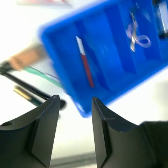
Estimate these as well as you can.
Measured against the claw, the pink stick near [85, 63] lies right.
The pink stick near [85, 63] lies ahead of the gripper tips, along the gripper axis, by 0.177 meters.
